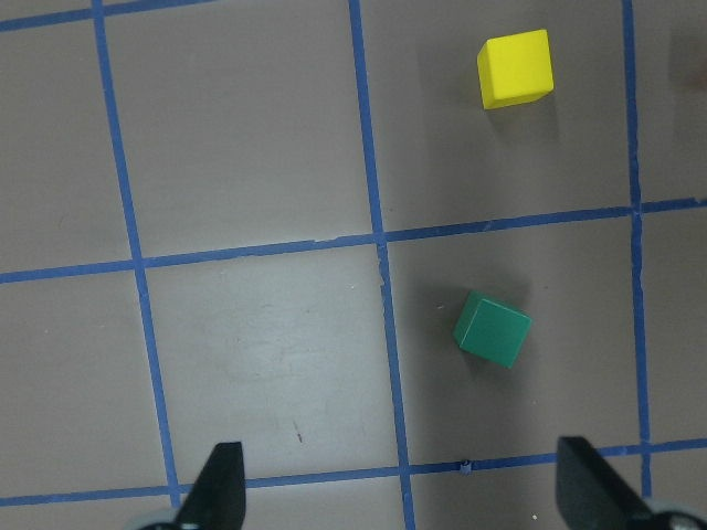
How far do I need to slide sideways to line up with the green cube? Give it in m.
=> Right 0.104 m
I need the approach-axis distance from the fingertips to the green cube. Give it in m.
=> 0.288 m
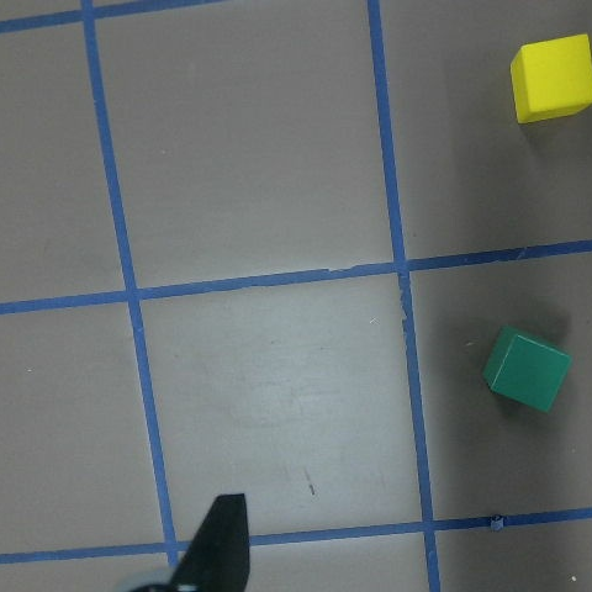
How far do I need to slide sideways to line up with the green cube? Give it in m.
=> Right 0.104 m
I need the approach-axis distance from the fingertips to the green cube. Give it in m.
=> 0.288 m
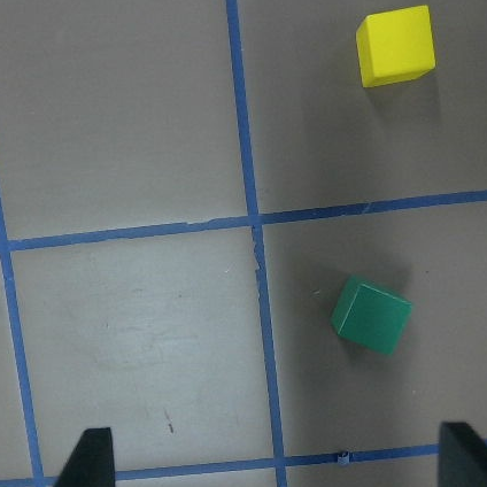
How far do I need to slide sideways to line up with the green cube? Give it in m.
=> Right 0.104 m
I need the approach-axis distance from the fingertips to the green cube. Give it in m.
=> 0.288 m
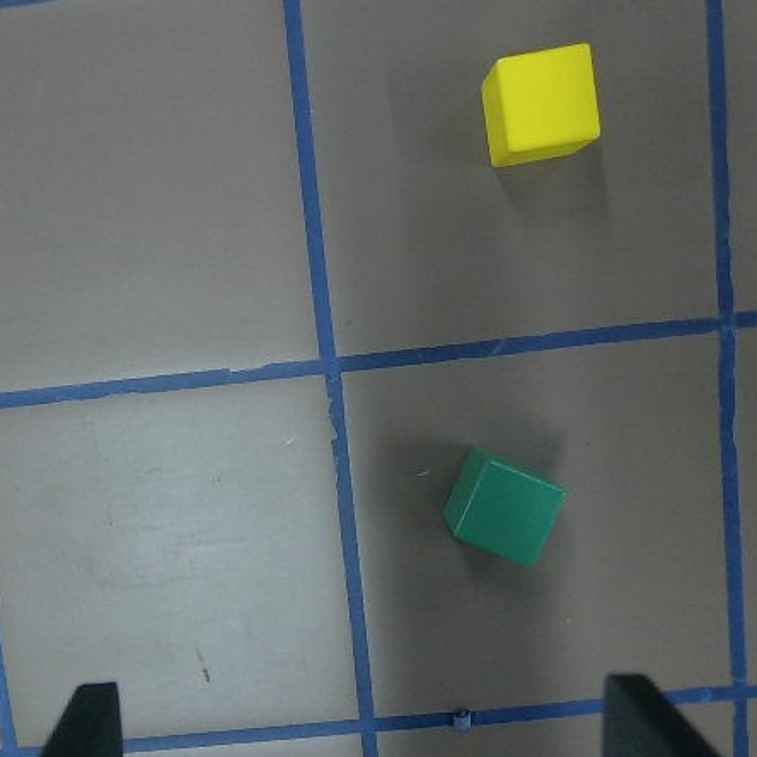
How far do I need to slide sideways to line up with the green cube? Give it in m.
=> Right 0.104 m
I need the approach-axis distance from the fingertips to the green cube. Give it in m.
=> 0.287 m
